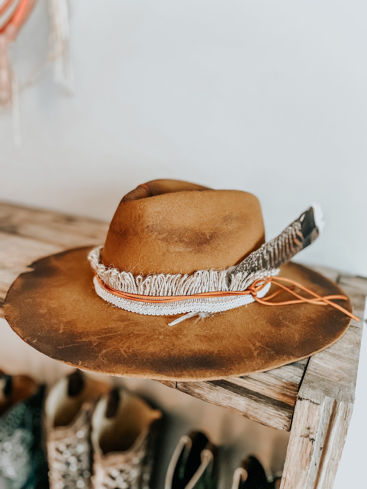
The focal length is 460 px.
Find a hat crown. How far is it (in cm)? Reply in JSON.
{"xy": [182, 228], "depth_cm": 49.7}
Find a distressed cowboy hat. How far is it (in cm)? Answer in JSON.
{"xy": [180, 290], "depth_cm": 50.0}
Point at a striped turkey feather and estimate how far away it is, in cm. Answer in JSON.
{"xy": [282, 245], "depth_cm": 50.1}
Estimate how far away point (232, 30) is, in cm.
66.4
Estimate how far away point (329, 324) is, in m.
0.52
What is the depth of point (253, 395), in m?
0.45
